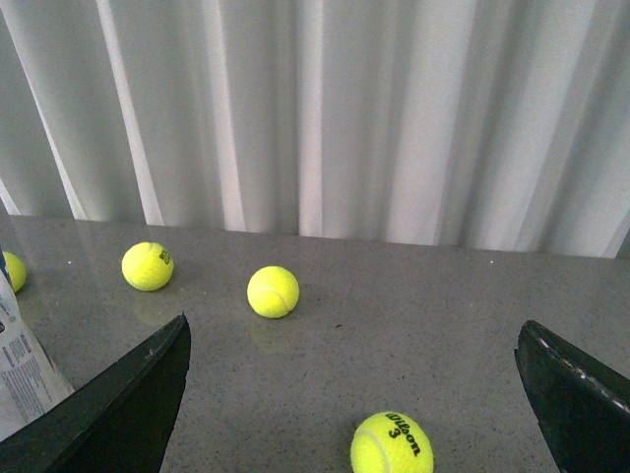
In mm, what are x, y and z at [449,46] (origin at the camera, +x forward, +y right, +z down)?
(538, 185, -269)

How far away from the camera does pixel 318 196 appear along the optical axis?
674 mm

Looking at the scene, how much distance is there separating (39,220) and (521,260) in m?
0.886

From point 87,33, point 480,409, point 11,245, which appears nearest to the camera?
point 480,409

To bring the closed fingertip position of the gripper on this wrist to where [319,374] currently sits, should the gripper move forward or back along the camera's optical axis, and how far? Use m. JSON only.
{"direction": "forward", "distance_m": 0.342}

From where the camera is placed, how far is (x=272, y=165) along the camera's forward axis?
0.671 m

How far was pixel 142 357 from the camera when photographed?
8.1 cm

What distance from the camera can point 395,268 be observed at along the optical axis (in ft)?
2.078

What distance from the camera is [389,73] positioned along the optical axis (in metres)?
0.578

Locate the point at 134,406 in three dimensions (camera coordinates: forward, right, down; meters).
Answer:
(0.075, -0.035, 0.032)

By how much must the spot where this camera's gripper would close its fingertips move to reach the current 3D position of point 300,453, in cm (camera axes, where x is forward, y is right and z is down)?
(26.2, -2.2, 17.5)

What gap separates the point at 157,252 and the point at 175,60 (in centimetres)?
30.2

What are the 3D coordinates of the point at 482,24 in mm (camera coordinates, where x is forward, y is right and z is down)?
(531, 229, -297)

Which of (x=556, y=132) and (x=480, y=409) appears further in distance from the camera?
(x=556, y=132)

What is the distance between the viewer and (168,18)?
1.880 ft

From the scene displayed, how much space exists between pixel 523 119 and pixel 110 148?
686mm

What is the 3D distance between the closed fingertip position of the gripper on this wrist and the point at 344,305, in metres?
0.453

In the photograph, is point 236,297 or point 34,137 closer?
point 236,297

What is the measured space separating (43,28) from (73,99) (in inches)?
4.01

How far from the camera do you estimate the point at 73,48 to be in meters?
0.600

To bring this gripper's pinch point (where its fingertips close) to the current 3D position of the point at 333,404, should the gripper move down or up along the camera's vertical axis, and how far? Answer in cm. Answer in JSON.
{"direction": "down", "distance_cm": 14.8}

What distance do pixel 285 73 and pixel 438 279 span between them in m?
0.393

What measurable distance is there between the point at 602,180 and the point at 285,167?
1.690ft

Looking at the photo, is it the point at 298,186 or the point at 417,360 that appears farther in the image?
the point at 298,186

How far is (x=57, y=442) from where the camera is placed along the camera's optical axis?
0.198 feet

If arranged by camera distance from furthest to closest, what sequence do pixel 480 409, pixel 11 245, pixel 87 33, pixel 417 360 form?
pixel 11 245
pixel 87 33
pixel 417 360
pixel 480 409

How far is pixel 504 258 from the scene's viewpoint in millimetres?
665
